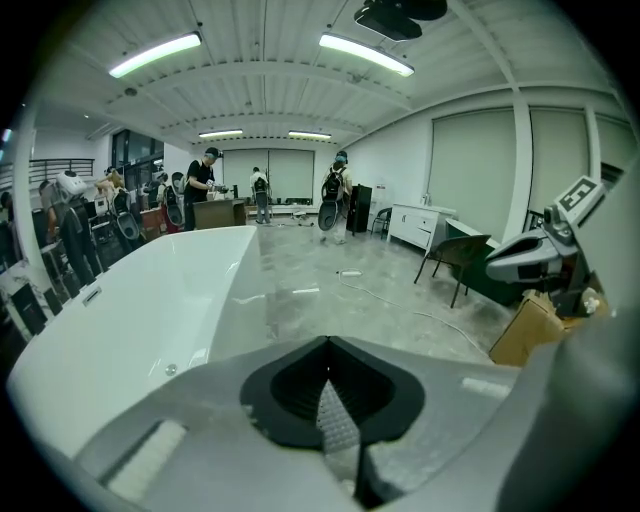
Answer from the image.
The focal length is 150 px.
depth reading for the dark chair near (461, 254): 964 mm
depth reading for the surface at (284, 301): 1116 mm
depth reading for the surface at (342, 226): 2466 mm
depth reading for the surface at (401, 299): 1182 mm
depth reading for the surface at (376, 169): 3398 mm
